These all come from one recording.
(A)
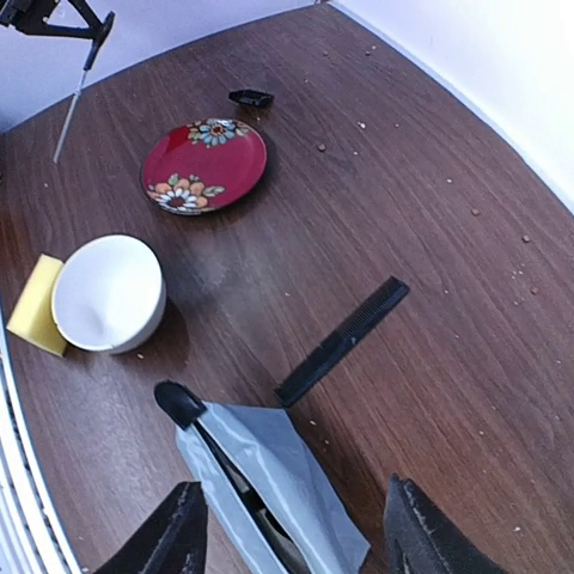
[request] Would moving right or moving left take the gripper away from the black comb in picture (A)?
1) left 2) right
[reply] 1
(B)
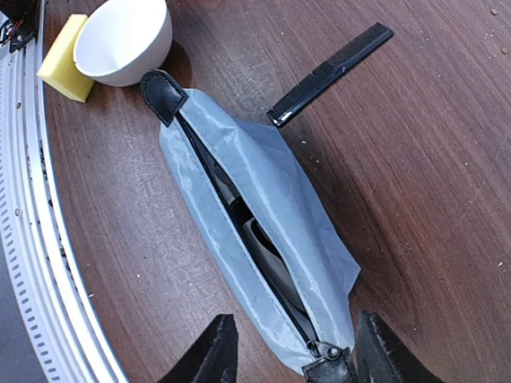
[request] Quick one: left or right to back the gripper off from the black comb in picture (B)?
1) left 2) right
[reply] 1
